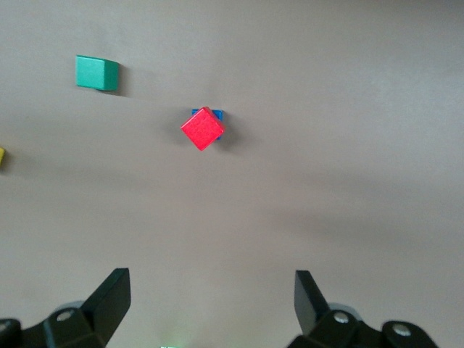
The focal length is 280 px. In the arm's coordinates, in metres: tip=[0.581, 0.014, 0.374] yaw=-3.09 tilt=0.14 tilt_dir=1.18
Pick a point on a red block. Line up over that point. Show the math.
Red block: at (201, 128)
Going straight down, the gripper lands at: (238, 157)
Offset right in the image ≈ -0.053 m
Offset up in the image ≈ 0.064 m
Image right, in the arm's axes = (cos(yaw), sin(yaw)) = (cos(-3.09), sin(-3.09)) = (-0.999, -0.052)
Image up, in the arm's axes = (-sin(yaw), cos(yaw)) = (0.052, -0.999)
Move = offset right * image right + offset up * image up = -0.053 * (-0.999, -0.052) + 0.064 * (0.052, -0.999) = (0.056, -0.061) m
New position = tip + move = (0.581, 0.014) + (0.056, -0.061) = (0.637, -0.047) m
Length of the move = sqrt(0.056^2 + (-0.061)^2) = 0.083 m
Lined up before the move (within 0.02 m)? 0.083 >= 0.02, so no
